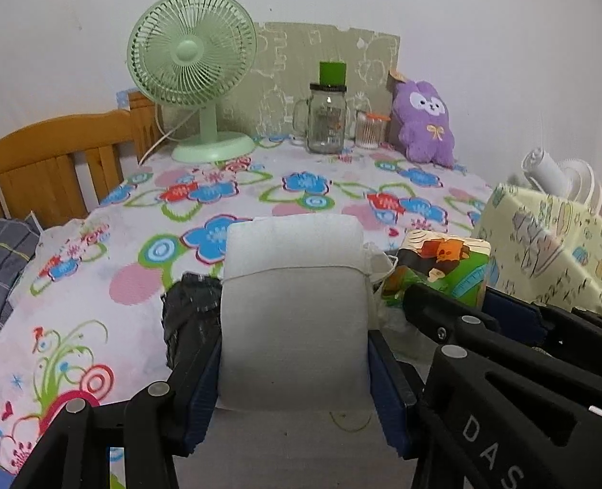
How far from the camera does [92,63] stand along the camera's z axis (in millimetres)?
498

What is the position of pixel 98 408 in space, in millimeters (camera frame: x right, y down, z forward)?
(-59, 47, 61)

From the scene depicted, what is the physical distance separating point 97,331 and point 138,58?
42.8 centimetres

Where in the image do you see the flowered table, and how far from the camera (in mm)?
[204, 200], 385 mm

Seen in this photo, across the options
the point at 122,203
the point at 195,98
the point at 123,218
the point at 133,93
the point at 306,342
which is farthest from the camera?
the point at 133,93

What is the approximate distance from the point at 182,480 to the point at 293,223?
0.154 meters

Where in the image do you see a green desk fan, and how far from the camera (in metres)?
(194, 70), 0.385 metres

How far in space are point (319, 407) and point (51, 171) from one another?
931 mm

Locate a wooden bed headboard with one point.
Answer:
(46,166)

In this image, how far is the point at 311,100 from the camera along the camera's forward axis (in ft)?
1.724

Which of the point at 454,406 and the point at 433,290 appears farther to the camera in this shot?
the point at 433,290

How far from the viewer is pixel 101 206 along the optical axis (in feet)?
1.215

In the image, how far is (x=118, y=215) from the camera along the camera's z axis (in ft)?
1.134

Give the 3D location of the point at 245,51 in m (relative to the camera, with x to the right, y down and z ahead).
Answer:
(-0.087, -0.315, 0.398)

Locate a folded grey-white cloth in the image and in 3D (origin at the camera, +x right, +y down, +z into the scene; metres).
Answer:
(293,305), at (-0.003, 0.023, 0.109)

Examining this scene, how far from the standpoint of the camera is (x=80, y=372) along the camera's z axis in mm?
159

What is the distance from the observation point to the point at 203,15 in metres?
0.335

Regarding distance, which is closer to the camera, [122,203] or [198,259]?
[198,259]

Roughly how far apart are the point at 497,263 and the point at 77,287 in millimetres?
398

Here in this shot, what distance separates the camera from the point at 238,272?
120 mm

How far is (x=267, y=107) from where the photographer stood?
64.0cm
